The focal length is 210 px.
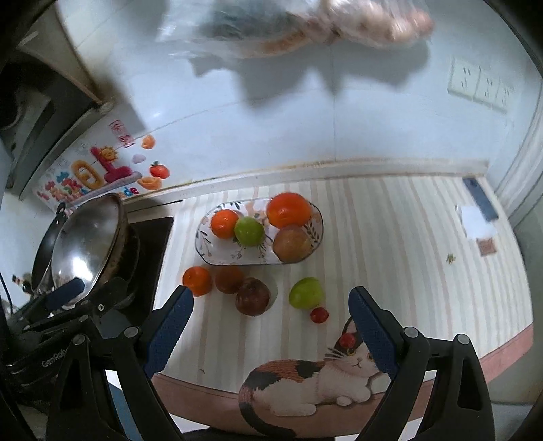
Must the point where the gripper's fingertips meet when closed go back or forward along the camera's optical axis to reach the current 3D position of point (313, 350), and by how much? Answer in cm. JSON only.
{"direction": "forward", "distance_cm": 18.7}

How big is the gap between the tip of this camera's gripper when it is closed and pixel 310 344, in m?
0.262

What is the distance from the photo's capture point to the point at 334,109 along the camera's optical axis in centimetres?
34.9

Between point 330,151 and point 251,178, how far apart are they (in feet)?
0.664

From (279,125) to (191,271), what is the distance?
1.133ft

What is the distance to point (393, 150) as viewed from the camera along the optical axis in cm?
41.6

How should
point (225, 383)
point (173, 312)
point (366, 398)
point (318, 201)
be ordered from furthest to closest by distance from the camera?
1. point (318, 201)
2. point (225, 383)
3. point (366, 398)
4. point (173, 312)

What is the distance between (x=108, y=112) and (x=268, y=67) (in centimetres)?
36.5

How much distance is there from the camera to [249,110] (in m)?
0.360

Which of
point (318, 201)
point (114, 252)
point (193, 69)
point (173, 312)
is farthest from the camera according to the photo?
point (318, 201)

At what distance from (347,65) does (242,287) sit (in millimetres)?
433

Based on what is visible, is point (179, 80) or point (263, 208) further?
point (263, 208)

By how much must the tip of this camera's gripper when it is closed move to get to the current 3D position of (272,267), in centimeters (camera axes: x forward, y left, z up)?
(28.6, -0.5, -3.6)

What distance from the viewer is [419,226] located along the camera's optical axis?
0.385 m

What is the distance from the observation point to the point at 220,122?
0.383 m

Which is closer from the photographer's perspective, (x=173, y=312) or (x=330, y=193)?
(x=173, y=312)

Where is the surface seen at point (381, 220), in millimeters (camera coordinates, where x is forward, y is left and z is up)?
(414, -247, 23)

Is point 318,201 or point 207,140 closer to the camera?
point 207,140

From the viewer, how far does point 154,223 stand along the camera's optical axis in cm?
55.4

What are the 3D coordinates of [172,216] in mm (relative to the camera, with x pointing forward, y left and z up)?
(551, 275, 39)

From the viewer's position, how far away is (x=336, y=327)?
32.8cm

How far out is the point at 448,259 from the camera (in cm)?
32.8

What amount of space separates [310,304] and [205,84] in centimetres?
43.2

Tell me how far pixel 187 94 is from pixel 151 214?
402 millimetres

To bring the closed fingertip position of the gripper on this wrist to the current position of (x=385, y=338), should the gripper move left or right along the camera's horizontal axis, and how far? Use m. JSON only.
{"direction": "right", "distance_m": 0.046}

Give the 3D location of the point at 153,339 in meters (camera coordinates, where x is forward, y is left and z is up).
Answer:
(0.066, 0.047, -0.044)

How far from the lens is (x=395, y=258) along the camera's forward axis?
0.365 metres
